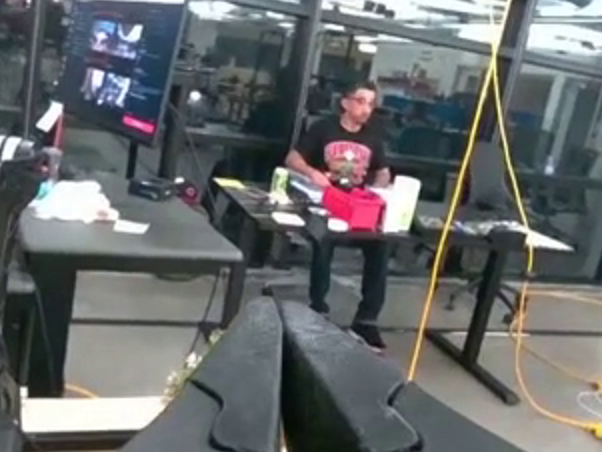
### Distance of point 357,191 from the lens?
270.1 cm

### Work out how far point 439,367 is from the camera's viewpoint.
340.2 cm

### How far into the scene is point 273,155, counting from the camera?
385.6 cm

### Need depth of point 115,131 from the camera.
132.7 cm

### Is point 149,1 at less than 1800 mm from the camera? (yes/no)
Yes

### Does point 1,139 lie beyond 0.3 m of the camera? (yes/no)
Yes

